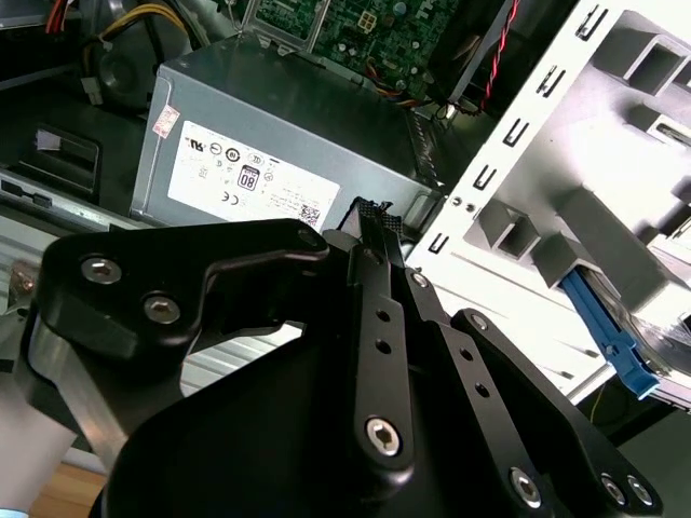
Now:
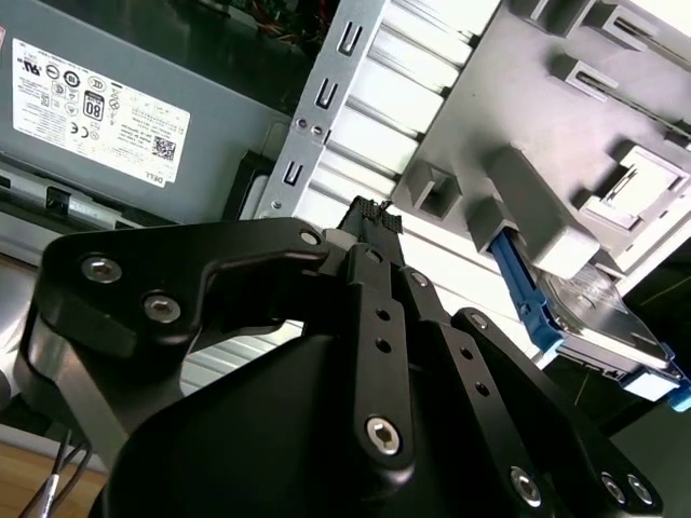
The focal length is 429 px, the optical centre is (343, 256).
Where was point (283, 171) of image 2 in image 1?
[429, 241]
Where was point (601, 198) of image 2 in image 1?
[668, 235]
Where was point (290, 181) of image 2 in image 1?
[434, 250]
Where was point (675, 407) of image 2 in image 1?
out of view
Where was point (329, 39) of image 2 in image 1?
[497, 132]
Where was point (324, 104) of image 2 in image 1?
[480, 185]
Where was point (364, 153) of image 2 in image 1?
hidden
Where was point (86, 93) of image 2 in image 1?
[244, 167]
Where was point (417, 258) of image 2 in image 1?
[481, 289]
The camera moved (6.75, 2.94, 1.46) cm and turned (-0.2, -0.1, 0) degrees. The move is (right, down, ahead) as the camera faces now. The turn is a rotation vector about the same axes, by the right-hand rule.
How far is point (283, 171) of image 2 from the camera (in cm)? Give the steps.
In image 1: (429, 241)
Lens distortion: small
Corrected for the turn = (429, 241) rotated by (0.2, 0.1, 0) degrees = (430, 239)
Parallax in x = 430 - 283 = 147 px
Pixels from centre = 430 - 343 = 87 px
Depth = (focal length * move right - pixels from centre * move ahead) / parallax = (429 * 6.75 - 87 * 1.46) / 147 = (2895.75 - 127.02) / 147 = 2768.73 / 147 = 18.8 cm
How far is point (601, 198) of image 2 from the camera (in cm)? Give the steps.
In image 1: (668, 235)
Lens distortion: small
Corrected for the turn = (668, 235) rotated by (0.2, 0.1, 0) degrees = (669, 233)
Parallax in x = 669 - 601 = 68 px
Pixels from centre = 669 - 343 = 326 px
Depth = (focal length * move right - pixels from centre * move ahead) / parallax = (429 * 6.75 - 326 * 1.46) / 68 = (2895.75 - 475.96) / 68 = 2419.79 / 68 = 35.6 cm
